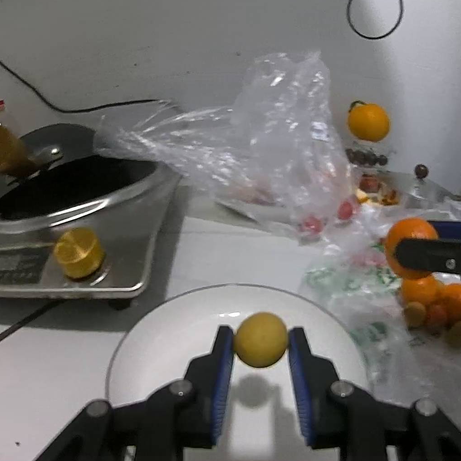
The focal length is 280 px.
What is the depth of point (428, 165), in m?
0.721
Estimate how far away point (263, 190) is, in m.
0.378
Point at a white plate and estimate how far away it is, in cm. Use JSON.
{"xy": [261, 459], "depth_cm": 14.0}
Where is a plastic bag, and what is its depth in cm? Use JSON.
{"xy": [269, 156], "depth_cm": 33.7}
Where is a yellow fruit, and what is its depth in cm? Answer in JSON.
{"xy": [261, 336], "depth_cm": 11.0}
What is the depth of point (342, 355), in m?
0.192
